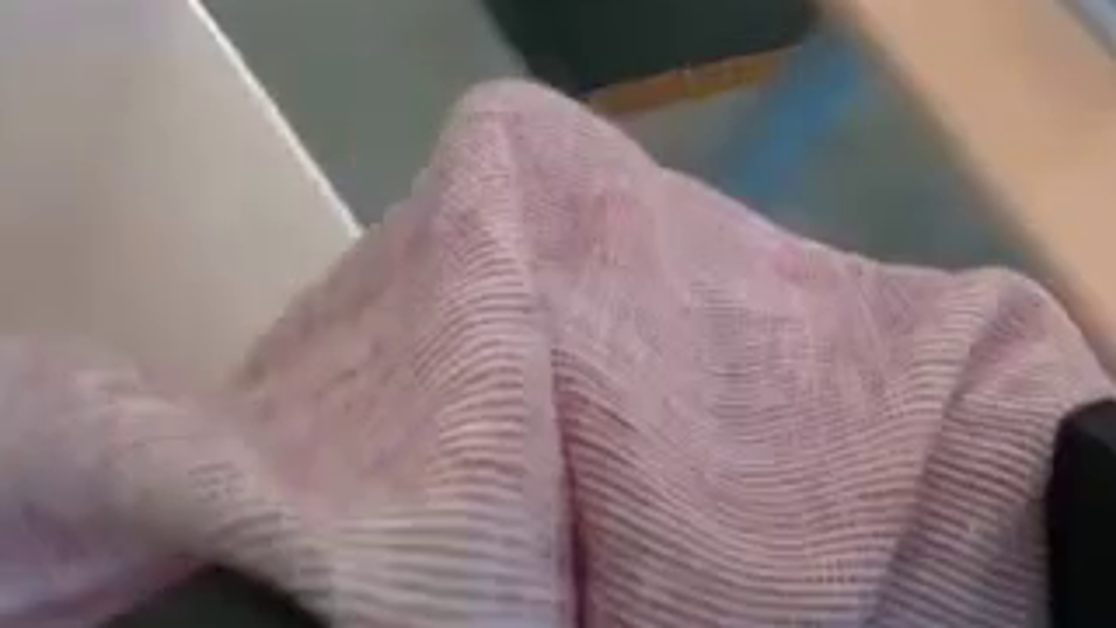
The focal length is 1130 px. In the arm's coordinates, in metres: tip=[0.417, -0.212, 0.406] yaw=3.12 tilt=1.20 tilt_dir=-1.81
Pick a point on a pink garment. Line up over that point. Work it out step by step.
Pink garment: pixel (695, 552)
Spot straight below the gripper: (800, 434)
Error right in the picture ≈ -0.015 m
Error up in the picture ≈ -0.019 m
Picture right, in the arm's axes = (cos(yaw), sin(yaw)) = (cos(3.12), sin(3.12)) = (-1.000, 0.022)
Picture up, in the arm's axes = (-sin(yaw), cos(yaw)) = (-0.022, -1.000)
Move = error right × picture right + error up × picture up = -0.015 × (-1.000, 0.022) + (-0.019) × (-0.022, -1.000) = (0.015, 0.019) m
New position = tip + move = (0.417, -0.212) + (0.015, 0.019) = (0.432, -0.193) m
Distance to move = √(0.015² + 0.019²) = 0.024 m
Already lined up (within 0.02 m)? 0.024 ≥ 0.02, so no
